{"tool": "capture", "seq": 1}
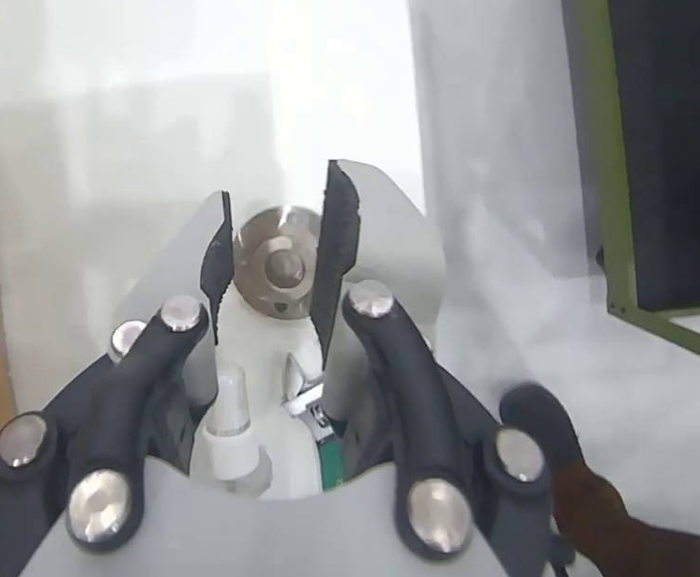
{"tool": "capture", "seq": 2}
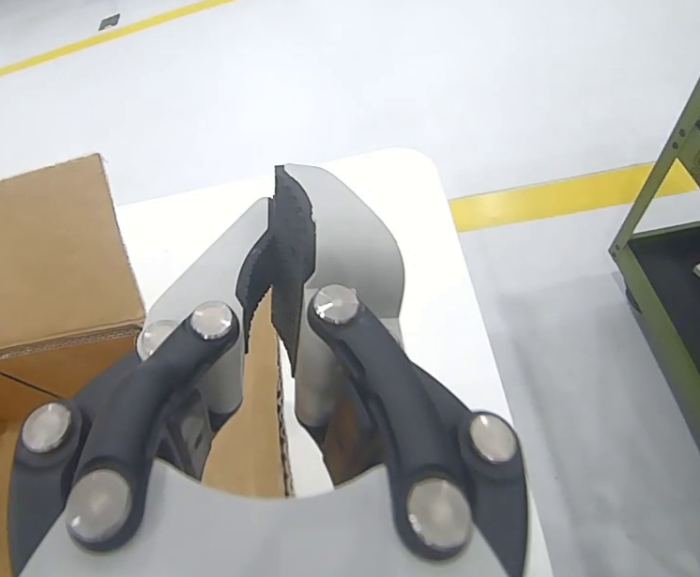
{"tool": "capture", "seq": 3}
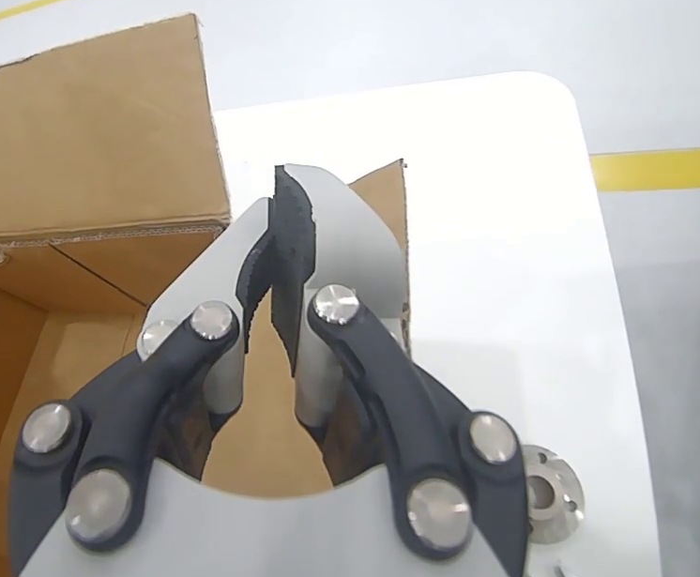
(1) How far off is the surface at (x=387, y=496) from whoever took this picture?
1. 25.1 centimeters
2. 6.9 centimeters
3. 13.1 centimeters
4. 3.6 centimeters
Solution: 2. 6.9 centimeters
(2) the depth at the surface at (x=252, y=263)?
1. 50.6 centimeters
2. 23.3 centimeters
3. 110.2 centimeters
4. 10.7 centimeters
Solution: 4. 10.7 centimeters
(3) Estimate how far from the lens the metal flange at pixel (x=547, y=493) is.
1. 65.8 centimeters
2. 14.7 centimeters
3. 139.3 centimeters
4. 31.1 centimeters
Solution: 4. 31.1 centimeters
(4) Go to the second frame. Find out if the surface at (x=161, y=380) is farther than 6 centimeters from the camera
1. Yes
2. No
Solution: 1. Yes
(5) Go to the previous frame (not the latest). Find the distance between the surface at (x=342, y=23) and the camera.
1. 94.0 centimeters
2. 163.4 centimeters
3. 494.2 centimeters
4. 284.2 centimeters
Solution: 2. 163.4 centimeters
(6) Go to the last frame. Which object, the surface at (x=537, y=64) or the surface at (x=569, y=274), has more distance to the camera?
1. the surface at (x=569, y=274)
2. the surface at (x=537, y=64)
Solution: 2. the surface at (x=537, y=64)
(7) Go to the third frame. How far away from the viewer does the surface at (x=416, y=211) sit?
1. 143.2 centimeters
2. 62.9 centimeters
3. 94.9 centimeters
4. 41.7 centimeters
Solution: 4. 41.7 centimeters
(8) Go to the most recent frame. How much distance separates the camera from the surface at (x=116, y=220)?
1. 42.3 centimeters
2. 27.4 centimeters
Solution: 2. 27.4 centimeters
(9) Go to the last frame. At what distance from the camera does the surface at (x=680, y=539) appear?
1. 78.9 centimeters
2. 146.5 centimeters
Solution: 1. 78.9 centimeters
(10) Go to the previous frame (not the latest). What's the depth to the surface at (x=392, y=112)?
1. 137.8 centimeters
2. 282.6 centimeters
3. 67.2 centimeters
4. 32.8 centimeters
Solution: 1. 137.8 centimeters
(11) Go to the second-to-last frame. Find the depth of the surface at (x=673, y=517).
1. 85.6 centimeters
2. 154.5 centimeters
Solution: 1. 85.6 centimeters
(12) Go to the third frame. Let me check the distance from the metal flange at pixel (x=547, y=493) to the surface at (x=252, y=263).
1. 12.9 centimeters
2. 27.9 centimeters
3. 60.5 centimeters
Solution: 2. 27.9 centimeters
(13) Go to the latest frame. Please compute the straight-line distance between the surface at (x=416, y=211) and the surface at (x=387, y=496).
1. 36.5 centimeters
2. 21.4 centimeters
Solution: 1. 36.5 centimeters
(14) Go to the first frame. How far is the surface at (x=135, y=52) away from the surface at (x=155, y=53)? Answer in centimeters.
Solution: 1.0 centimeters.
